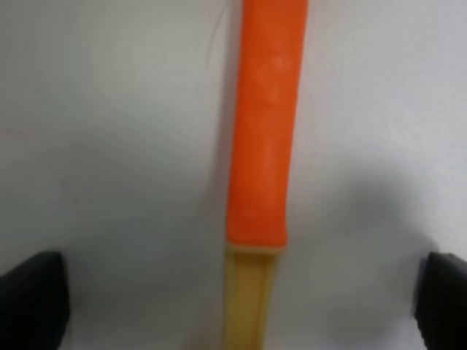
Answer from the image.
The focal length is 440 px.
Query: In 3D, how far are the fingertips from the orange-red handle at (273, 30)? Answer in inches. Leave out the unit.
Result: 2.6
